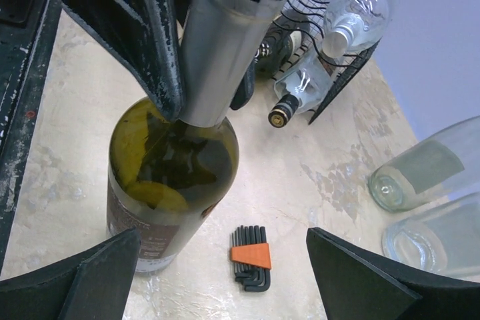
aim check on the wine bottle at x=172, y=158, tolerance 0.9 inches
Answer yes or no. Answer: No
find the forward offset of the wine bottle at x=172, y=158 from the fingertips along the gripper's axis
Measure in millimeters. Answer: 16
